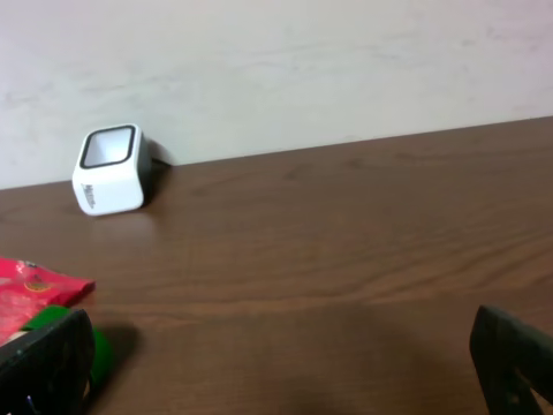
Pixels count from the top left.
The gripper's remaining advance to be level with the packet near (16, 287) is 204 millimetres.
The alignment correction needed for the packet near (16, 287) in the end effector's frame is 240 millimetres left and 137 millimetres down.
